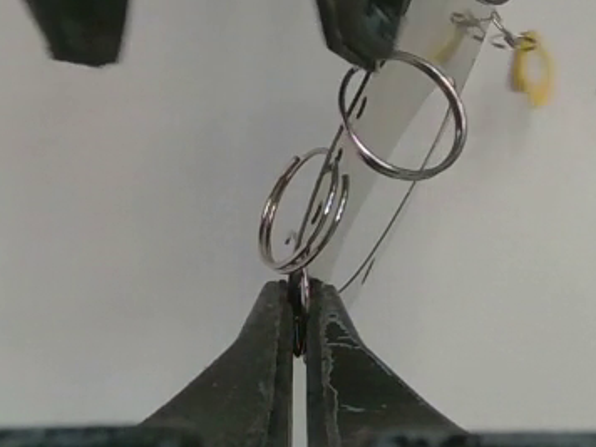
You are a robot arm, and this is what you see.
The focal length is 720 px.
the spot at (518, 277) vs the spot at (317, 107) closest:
The spot at (518, 277).
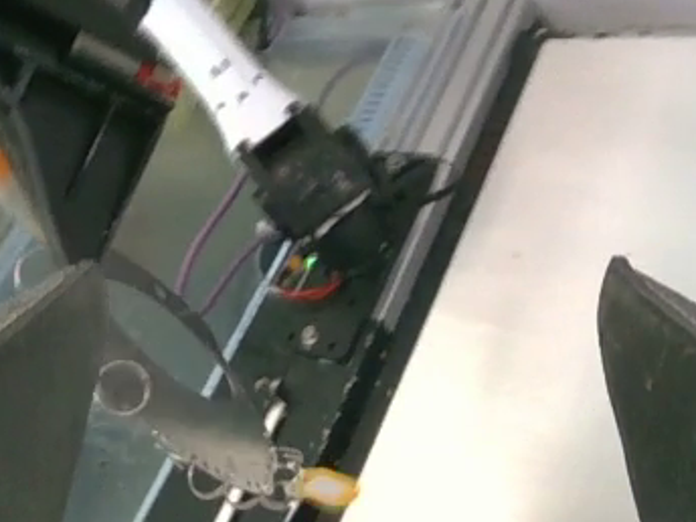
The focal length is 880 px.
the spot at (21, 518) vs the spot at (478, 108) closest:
The spot at (21, 518).
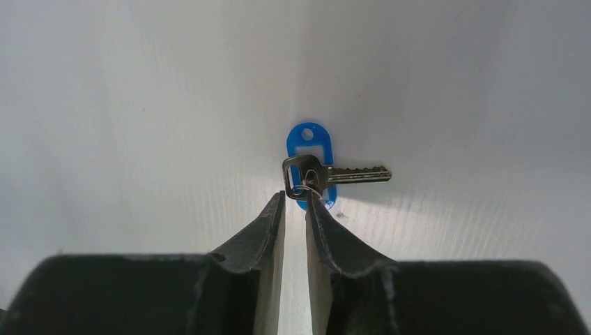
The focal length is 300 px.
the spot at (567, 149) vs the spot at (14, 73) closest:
The spot at (567, 149).
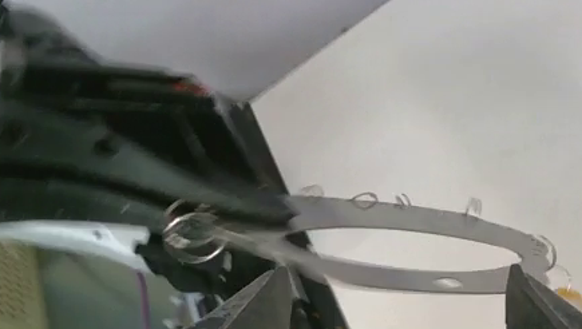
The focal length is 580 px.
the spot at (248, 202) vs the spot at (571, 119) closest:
The spot at (248, 202).
